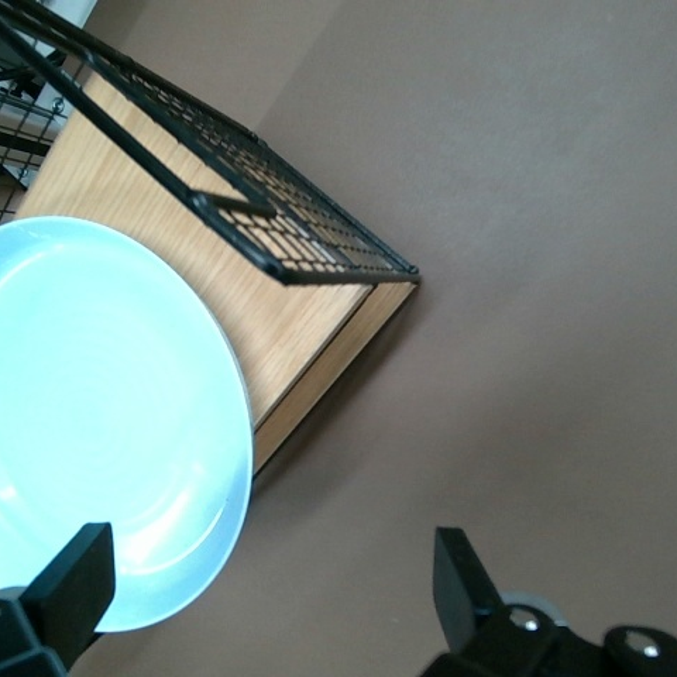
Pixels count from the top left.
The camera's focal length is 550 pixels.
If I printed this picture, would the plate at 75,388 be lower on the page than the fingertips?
No.
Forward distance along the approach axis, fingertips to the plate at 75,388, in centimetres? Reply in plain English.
The forward distance from the fingertips along the tool axis to the plate at 75,388 is 9.5 centimetres.
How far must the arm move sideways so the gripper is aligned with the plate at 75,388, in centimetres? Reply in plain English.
The lateral move that lines the hand up with the plate at 75,388 is 10.0 centimetres left.
